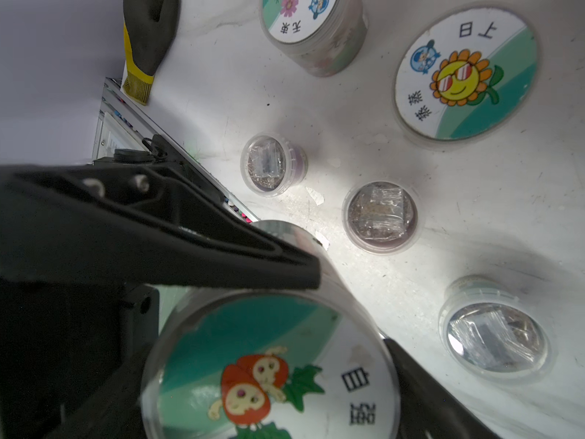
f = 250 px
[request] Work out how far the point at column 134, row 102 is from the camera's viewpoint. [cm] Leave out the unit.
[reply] 46.9
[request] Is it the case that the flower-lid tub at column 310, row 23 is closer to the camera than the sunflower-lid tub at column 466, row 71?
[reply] No
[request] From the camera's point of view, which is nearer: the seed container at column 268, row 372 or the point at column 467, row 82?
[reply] seed container at column 268, row 372
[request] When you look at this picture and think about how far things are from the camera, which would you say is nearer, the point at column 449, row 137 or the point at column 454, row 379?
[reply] point at column 449, row 137
